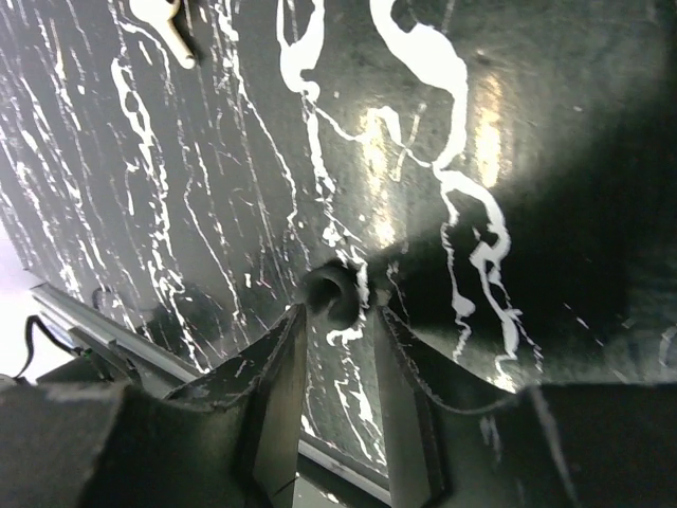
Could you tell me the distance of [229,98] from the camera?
0.161 metres

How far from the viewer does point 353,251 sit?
0.149 m

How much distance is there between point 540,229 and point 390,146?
0.047 metres

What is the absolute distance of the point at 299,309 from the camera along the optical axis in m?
0.137

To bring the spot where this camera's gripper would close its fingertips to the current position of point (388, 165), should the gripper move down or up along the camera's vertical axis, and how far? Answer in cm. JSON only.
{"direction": "up", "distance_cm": 4.7}

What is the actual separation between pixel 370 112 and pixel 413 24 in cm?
2.6

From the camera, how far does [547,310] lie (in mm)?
110

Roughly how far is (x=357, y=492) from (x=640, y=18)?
232 millimetres

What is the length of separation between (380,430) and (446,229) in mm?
105

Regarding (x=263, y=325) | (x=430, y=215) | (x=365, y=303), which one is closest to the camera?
(x=430, y=215)

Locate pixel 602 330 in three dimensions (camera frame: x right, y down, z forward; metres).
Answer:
(0.065, 0.018, 0.102)

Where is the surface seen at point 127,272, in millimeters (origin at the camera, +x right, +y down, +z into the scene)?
(-169, 11, 323)

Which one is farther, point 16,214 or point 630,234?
point 16,214

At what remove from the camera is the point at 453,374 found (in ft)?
0.274

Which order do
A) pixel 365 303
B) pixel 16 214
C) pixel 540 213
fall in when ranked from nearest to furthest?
pixel 540 213, pixel 365 303, pixel 16 214

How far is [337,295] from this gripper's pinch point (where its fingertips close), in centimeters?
1.3

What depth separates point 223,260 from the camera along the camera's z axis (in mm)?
214

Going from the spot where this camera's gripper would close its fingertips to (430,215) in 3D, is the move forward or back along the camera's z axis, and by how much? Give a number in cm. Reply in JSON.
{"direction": "back", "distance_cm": 2.7}

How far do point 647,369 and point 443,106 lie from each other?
0.082 meters

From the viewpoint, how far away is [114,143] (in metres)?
0.246

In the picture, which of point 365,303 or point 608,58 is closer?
point 608,58

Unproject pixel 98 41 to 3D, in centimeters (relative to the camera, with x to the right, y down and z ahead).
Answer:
(-12.6, -11.2, 21.1)

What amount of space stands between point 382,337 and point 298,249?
0.064 meters

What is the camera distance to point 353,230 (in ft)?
0.476

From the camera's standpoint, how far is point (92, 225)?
0.334 metres

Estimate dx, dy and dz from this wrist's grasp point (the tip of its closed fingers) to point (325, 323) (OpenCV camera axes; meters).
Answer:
(-0.006, 0.008, 0.028)
